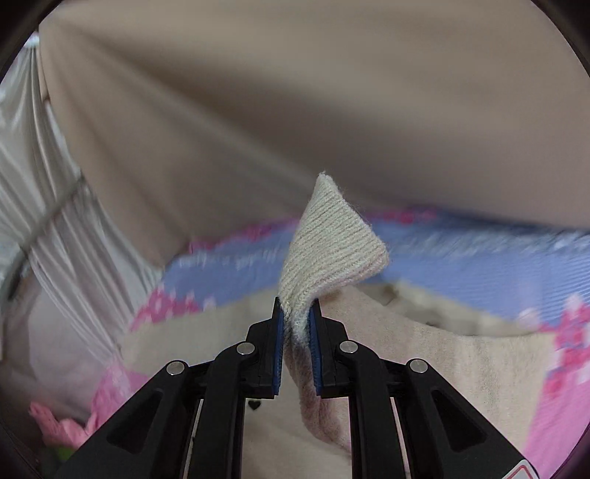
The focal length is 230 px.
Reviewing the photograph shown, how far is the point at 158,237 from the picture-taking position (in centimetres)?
56.6

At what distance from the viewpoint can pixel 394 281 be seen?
1.077 ft

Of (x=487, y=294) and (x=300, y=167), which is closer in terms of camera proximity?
(x=487, y=294)

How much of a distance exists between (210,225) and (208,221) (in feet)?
0.042

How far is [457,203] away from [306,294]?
0.978 ft

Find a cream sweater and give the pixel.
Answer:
(461, 360)

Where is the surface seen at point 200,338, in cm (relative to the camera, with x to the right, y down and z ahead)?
(-20.9, 19.9, 41.6)

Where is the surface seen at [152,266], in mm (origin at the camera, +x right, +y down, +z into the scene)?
(-473, 73, 614)

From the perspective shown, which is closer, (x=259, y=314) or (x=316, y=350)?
(x=316, y=350)

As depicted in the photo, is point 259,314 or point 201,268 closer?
point 259,314

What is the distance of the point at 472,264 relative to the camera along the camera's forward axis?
27.6cm

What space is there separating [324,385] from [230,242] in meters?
0.543

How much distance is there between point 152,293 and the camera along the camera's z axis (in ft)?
2.088

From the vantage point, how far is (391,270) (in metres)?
0.347

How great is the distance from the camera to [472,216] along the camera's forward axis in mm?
288

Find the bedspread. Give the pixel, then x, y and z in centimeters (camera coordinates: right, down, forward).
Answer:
(479, 243), at (28.9, 0.0, 28.7)

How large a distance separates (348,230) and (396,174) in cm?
21.9

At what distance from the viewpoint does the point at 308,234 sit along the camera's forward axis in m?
0.127

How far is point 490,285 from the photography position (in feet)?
0.780
